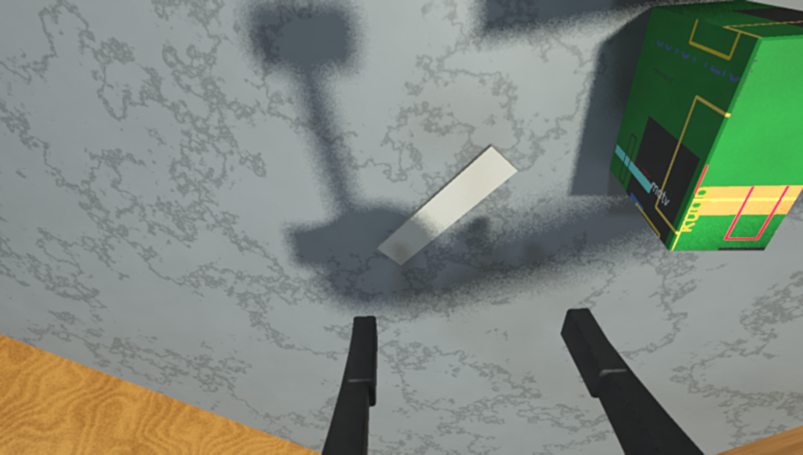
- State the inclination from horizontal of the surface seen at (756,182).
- 0°.
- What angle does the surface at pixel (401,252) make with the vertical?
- 90°.
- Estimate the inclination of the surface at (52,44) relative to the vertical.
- 90°.
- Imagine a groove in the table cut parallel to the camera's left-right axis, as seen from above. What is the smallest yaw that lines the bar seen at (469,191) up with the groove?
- 49°.
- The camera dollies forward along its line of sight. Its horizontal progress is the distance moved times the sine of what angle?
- 37°.
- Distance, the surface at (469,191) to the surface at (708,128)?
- 122 millimeters.
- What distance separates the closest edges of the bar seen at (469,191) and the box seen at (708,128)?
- 53 millimeters.
